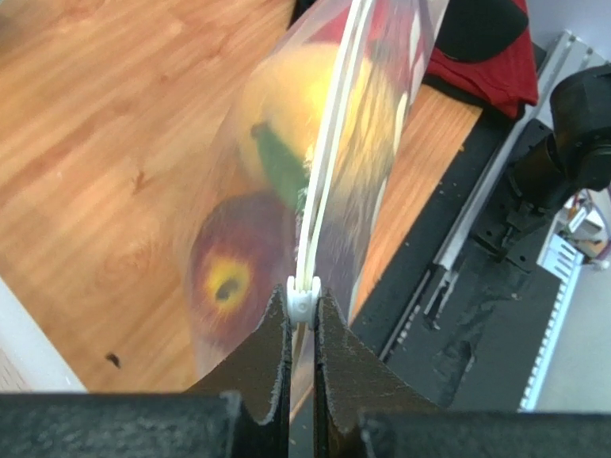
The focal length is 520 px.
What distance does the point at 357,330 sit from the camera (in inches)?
16.39

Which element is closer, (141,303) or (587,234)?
(141,303)

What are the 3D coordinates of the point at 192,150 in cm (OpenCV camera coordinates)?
(-9.6, -6.7, 44.0)

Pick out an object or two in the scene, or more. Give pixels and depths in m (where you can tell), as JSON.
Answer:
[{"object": "green sprig", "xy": [276, 162]}, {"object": "white zip slider", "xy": [304, 298], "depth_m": 0.131}]

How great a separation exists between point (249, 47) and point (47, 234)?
0.27 meters

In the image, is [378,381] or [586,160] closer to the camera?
[378,381]

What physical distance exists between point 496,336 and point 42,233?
0.38 metres

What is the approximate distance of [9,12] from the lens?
44.4cm

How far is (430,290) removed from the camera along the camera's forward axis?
45.2 centimetres

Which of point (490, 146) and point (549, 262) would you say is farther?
point (490, 146)

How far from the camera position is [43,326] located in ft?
1.13

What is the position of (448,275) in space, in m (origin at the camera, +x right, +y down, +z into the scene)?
(0.130, 0.042, 0.464)

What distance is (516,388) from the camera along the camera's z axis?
1.402 feet

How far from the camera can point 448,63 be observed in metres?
0.56

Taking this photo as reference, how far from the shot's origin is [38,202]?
0.38m

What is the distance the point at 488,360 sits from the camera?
17.05 inches

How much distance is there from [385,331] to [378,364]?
1.131 feet

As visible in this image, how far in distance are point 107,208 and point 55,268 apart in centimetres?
5.9
